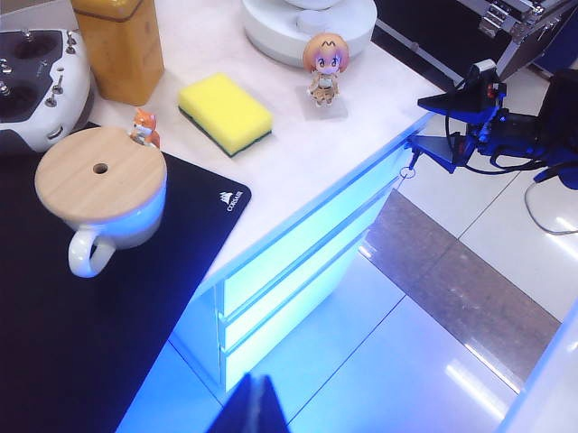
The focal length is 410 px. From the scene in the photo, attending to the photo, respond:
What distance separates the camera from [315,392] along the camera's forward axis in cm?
107.3

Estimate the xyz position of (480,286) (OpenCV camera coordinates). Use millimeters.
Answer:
(591, 222, 1329)

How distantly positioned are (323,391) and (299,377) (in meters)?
0.073

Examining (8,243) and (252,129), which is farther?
(252,129)

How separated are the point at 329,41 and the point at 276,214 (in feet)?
0.703

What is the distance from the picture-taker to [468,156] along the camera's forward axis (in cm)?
60.8

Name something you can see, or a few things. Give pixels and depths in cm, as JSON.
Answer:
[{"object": "cleaning sponge", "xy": [224, 112], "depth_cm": 48.5}, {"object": "drawer", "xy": [307, 232], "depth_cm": 55.4}]

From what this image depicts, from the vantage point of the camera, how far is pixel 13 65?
1.437 feet

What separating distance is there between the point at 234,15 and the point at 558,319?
1.306 meters

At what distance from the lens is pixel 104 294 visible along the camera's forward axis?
37.6 centimetres

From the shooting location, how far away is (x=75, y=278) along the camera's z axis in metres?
0.380

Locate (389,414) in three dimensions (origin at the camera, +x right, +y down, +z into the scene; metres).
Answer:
(0.241, 0.511, 1.069)

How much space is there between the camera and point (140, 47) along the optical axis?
46.4cm

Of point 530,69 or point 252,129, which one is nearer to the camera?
point 252,129

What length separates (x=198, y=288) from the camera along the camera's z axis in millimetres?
398

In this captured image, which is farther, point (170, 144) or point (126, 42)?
point (170, 144)

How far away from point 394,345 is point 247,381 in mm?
425

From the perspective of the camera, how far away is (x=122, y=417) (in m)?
0.329
